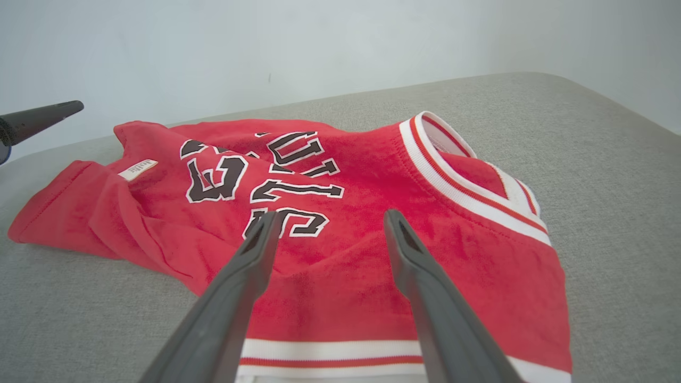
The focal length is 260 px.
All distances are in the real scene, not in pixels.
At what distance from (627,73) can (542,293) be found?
74.3cm

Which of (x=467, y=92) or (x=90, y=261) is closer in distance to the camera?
(x=90, y=261)

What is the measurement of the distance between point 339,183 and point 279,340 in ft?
0.37

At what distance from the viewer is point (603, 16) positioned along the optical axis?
46.7 centimetres

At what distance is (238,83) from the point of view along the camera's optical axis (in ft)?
1.81

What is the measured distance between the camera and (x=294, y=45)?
508 millimetres

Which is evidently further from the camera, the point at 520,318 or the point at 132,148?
the point at 132,148

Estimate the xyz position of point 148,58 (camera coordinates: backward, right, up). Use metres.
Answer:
(-0.517, -0.397, 0.316)

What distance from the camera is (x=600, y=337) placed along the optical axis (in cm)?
12.7

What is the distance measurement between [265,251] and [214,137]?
0.22 m

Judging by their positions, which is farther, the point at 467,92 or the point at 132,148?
the point at 467,92

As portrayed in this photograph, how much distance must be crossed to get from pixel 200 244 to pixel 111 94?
25.27 inches

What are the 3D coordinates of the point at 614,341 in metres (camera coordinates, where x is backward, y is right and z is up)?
(-0.125, 0.139, -0.066)

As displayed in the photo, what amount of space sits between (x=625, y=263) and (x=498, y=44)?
532mm

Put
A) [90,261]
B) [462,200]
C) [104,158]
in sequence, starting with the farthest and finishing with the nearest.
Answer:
[104,158]
[90,261]
[462,200]

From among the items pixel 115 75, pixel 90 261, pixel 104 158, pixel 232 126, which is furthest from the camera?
pixel 115 75

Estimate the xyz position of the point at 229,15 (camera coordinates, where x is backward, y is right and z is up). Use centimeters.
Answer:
(-47.3, -21.0, 36.7)

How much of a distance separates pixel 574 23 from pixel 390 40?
1.180 ft

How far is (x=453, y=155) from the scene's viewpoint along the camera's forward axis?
0.16m

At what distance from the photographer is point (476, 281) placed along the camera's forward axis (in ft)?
0.47

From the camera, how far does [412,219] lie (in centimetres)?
16.8

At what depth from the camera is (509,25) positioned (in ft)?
1.59

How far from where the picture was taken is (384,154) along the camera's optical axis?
0.572 ft
